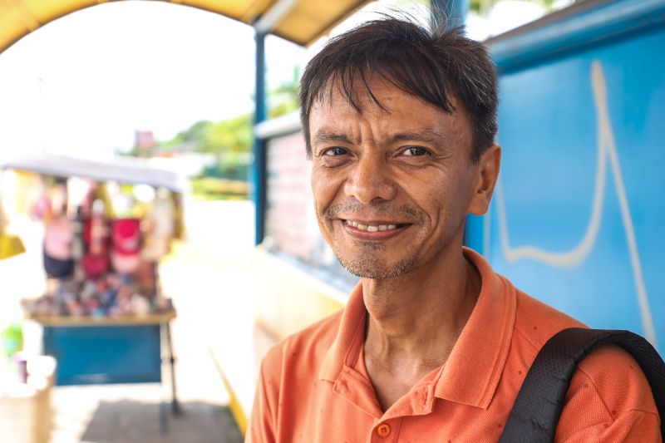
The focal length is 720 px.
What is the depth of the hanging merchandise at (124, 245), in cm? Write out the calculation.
Edge pixels: (128, 217), (125, 274)
Actual size ≈ 36.8 cm
Size in the image = √((128 - 125)² + (274 - 217)²) = 57 px
Depth = focal length × actual size / size in the image = 720 × 36.8 / 57 = 464.8 cm
